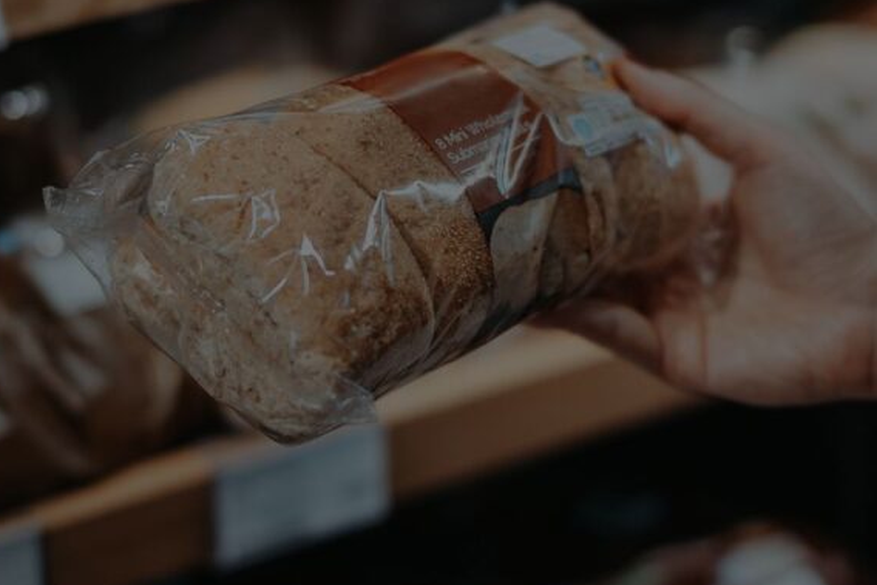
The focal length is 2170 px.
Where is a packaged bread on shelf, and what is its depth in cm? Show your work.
Location: (380, 216)
Opposite edges: (111, 290), (672, 138)
Span in the image = sqrt((672 - 111)^2 + (290 - 138)^2) = 581 px
True span ≈ 20.4 cm
Distance = focal length * true span / span in the image = 2170 * 20.4 / 581 = 76.2 cm
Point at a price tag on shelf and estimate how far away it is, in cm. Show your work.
Location: (300, 494)
Opposite edges: (215, 531), (386, 457)
Span in the image = sqrt((386 - 215)^2 + (531 - 457)^2) = 186 px
True span ≈ 8.8 cm
Distance = focal length * true span / span in the image = 2170 * 8.8 / 186 = 102.7 cm
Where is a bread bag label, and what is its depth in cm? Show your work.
Location: (476, 127)
Opposite edges: (386, 65), (556, 189)
Span in the image = sqrt((556 - 386)^2 + (189 - 65)^2) = 210 px
True span ≈ 7.5 cm
Distance = focal length * true span / span in the image = 2170 * 7.5 / 210 = 77.5 cm
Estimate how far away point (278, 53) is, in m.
1.130
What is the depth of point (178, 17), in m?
1.149
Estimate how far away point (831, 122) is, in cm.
113.6
